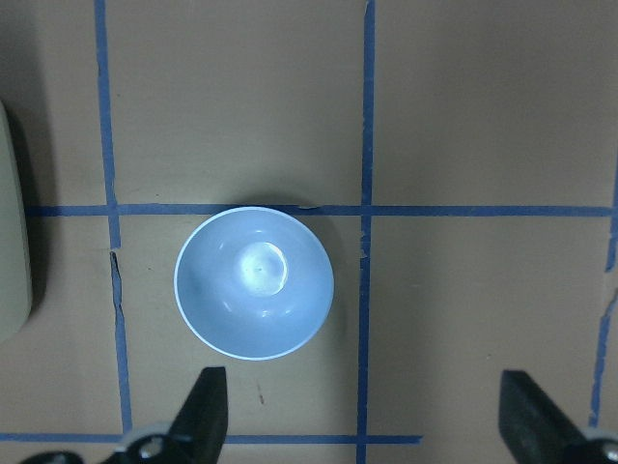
<question>How far is it from the point at (48, 272) over to the point at (245, 406)? (Unit: cm) Round it. Number only.</question>
<answer>24</answer>
<question>Tell me the distance from the viewpoint to the point at (235, 257). (Unit: cm) Round it. Number only.</question>
<answer>44</answer>
<question>Measure the point at (576, 219) to the point at (174, 126), straight line. (Unit: cm) Round it. Number only.</question>
<answer>40</answer>
<question>What depth does the camera see the point at (408, 420) at? (Unit: cm) Round it. Number only.</question>
<answer>47</answer>
<question>Distance of the point at (388, 172) relative to the point at (235, 257)? (Unit: cm) Round it. Number only.</question>
<answer>17</answer>
